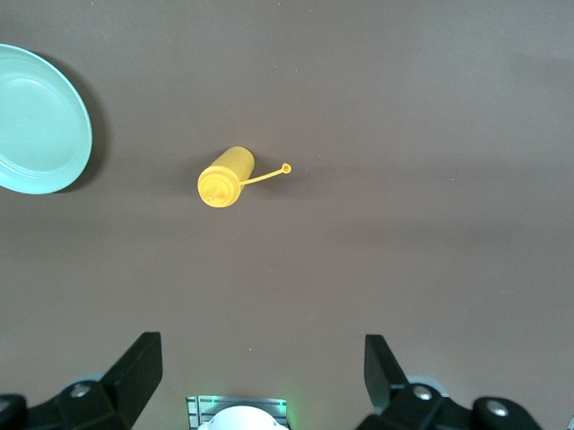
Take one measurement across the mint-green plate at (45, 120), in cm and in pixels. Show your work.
Real size ≈ 18.3 cm
Edges: (46, 61), (46, 193)
Size in pixels = 193 − 61 = 132 px
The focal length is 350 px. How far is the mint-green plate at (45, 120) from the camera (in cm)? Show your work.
Depth = focal length × real size / size in pixels = 350 × 18.3 / 132 = 48.5 cm
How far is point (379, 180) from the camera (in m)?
0.515
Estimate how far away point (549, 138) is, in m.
0.490
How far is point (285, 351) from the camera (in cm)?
63.4
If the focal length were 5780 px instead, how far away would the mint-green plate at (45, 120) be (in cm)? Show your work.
Depth = focal length × real size / size in pixels = 5780 × 18.3 / 132 = 801.3 cm
